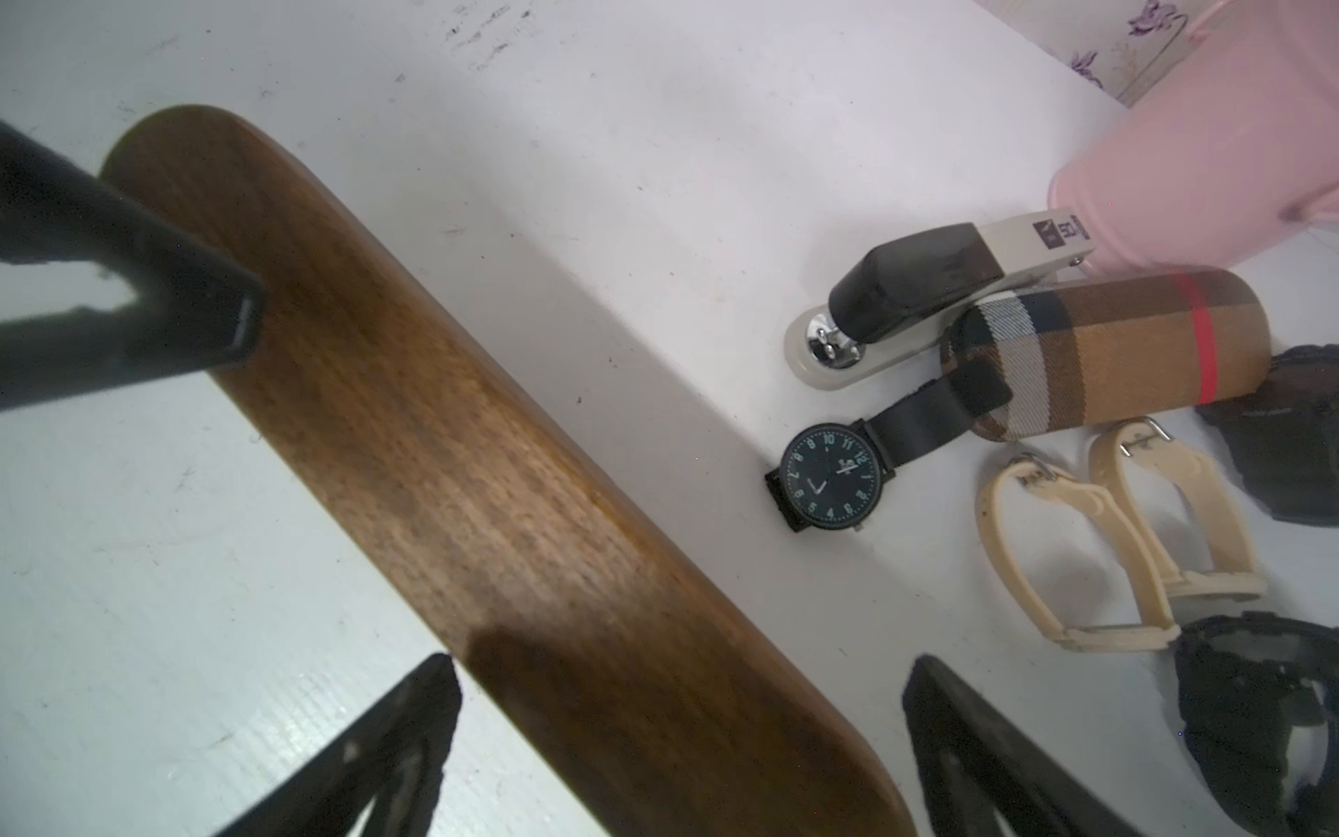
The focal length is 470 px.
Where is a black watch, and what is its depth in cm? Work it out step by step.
Pixel: (839, 460)
Edge pixels: (783, 515), (974, 360)
Size in the image = √((974 - 783)² + (515 - 360)²) = 246 px
Real size ≈ 9.8 cm
Depth = focal length × real size / size in the image = 470 × 9.8 / 246 = 18.7 cm
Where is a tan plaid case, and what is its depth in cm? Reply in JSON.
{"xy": [1104, 350], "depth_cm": 19.8}
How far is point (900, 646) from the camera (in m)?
0.19
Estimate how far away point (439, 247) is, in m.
0.21
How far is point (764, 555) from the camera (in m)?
0.19
